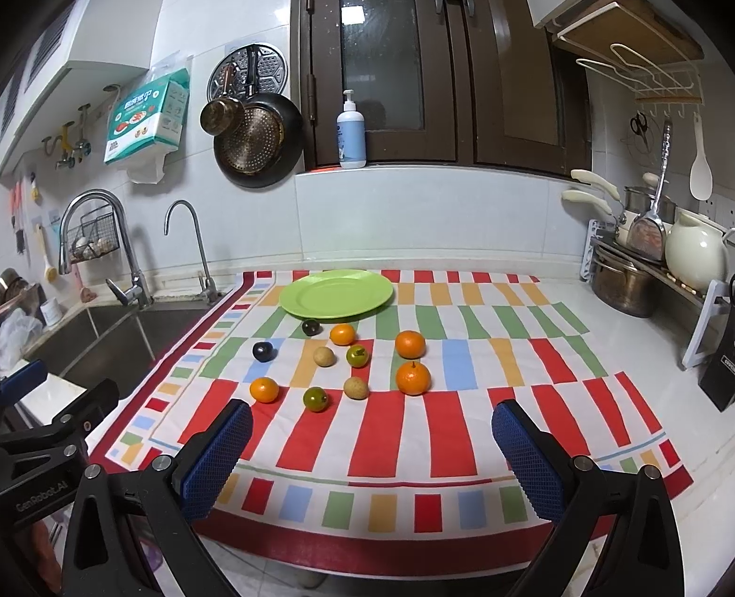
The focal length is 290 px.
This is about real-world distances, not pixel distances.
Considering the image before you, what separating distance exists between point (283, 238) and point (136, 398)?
1.561 ft

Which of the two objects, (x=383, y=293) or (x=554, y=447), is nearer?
(x=554, y=447)

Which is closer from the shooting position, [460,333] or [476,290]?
[460,333]

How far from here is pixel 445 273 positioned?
642mm

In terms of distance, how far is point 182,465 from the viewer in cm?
6.0

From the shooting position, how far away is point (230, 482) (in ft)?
0.694

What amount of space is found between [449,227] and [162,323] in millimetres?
698

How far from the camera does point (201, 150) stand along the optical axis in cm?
56.6

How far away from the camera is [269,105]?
1.597 feet

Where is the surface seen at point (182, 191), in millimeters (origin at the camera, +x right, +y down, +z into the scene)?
(-488, -289, 615)

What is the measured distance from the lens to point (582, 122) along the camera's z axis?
20.05 inches

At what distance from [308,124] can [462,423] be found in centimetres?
67.3

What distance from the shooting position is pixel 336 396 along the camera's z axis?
0.323 meters

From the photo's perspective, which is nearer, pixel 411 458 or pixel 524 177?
pixel 411 458

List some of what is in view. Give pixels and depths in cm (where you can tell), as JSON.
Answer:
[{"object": "striped cloth", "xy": [463, 414], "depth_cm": 28.3}, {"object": "green plate", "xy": [336, 299], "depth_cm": 55.5}, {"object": "cream jug", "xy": [696, 260]}, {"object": "black knife block", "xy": [727, 364]}, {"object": "wall", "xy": [254, 219], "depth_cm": 64.3}]

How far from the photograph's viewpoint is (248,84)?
0.476 m

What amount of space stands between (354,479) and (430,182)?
0.567 metres

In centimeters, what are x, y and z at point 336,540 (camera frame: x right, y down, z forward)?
(-2.6, 18.7, 16.6)
